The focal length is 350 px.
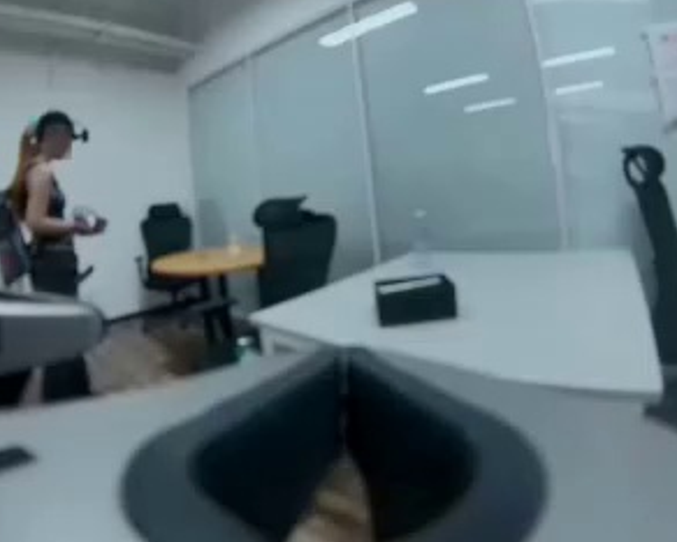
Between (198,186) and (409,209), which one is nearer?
(409,209)

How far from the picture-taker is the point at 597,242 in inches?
55.82

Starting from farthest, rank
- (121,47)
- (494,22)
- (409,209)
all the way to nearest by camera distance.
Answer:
(121,47) → (409,209) → (494,22)

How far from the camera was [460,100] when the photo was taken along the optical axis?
163.3 cm

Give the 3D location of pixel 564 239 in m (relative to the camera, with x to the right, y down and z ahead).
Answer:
(1.082, -0.107, 1.505)

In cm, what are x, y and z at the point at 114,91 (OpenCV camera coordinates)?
(-228.2, -167.9, 282.5)

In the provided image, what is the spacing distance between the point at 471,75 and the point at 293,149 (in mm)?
1381

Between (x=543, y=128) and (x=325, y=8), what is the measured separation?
168.9 cm

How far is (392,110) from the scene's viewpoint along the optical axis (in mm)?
1887

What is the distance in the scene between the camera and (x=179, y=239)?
131.80 inches

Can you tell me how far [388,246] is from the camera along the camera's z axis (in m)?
2.14

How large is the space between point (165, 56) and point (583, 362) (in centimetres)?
427.5

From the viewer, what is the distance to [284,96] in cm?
238.8

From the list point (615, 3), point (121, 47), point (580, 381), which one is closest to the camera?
point (580, 381)

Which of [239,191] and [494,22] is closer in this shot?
[494,22]

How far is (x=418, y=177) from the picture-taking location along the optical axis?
6.228 ft

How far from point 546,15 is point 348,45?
123.0cm

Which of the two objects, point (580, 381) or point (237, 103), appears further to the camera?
point (237, 103)

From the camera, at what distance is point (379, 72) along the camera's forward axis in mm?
1873

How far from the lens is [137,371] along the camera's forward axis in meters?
2.30

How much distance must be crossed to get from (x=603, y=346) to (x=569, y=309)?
21.5 centimetres

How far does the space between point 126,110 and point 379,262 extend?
293.4 centimetres

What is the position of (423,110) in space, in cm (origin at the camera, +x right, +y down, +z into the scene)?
(48.1, -88.7, 177.0)
